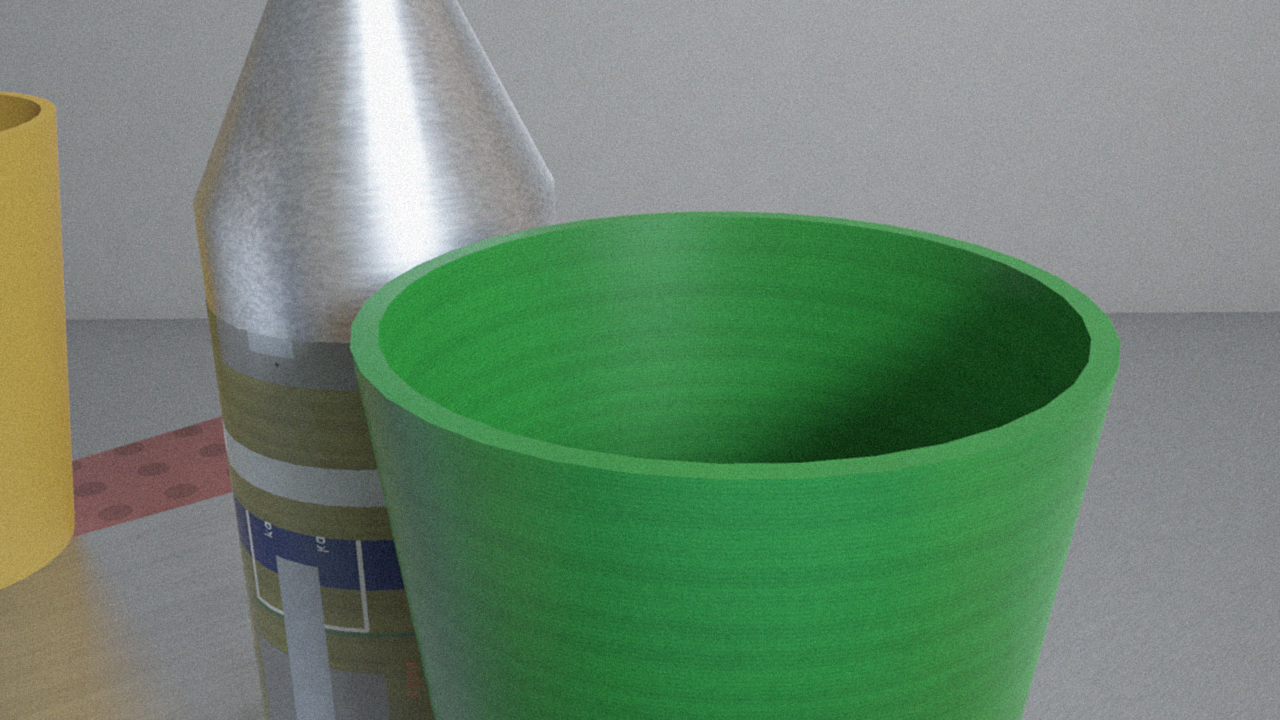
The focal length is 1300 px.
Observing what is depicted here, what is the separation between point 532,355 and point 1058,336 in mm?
71

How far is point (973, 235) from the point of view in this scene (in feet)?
8.114

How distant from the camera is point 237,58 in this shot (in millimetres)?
2354

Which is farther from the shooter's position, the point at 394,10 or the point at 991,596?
the point at 394,10

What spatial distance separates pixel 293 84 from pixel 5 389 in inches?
5.75

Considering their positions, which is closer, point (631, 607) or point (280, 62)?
point (631, 607)

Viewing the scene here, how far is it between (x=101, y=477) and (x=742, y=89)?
2108 millimetres

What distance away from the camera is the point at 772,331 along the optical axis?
191 millimetres

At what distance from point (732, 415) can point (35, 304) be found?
7.08 inches

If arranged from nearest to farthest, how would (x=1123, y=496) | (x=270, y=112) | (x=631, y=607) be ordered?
(x=631, y=607) → (x=270, y=112) → (x=1123, y=496)

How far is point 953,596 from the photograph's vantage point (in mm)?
123

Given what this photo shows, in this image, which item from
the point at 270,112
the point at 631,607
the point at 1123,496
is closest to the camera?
the point at 631,607

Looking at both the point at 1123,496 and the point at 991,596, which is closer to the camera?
the point at 991,596

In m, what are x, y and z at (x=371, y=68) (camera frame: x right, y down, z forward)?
(-0.038, -0.041, 0.185)

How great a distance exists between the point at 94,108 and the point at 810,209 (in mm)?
1340

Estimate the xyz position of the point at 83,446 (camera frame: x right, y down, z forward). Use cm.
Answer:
(-86.0, 13.4, 200.6)

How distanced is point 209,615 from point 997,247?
7.675 ft

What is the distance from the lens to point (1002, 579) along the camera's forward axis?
12.6 centimetres

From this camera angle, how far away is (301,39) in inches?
7.30

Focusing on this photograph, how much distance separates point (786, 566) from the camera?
0.115 meters

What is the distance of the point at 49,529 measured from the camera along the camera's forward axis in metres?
0.314

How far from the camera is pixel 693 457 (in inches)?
7.76

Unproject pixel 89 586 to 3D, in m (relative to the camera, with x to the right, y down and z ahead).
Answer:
(-0.130, 0.053, 0.306)
